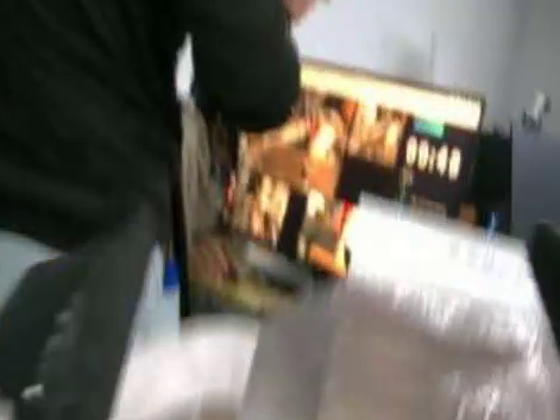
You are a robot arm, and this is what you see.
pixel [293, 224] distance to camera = 58.9 inches
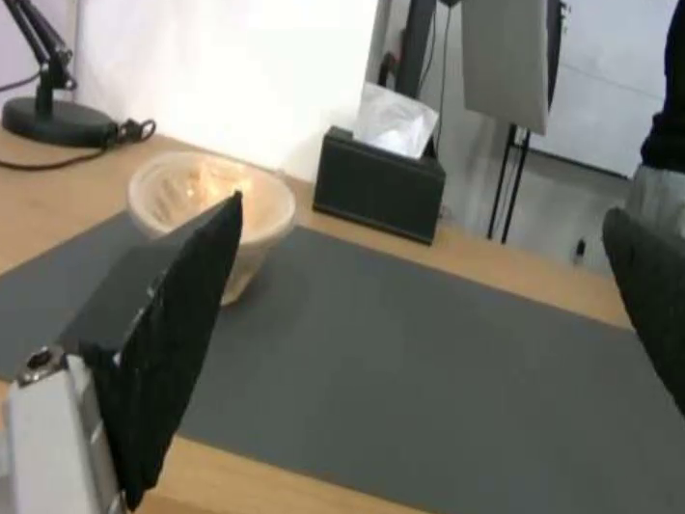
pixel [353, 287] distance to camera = 21.1 inches
